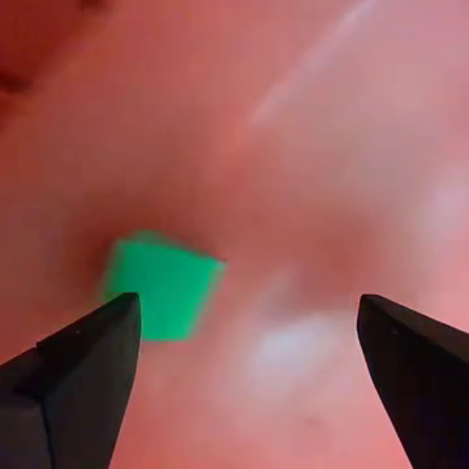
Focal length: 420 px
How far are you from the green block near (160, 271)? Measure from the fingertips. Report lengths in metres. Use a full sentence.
Measured at the fingertips, my distance to the green block near (160, 271) is 0.037 m.
